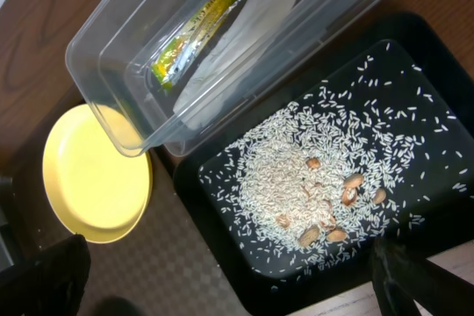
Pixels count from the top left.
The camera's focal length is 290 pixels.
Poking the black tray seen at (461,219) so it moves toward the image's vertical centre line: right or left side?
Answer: right
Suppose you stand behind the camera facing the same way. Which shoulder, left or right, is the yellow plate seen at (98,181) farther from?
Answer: right
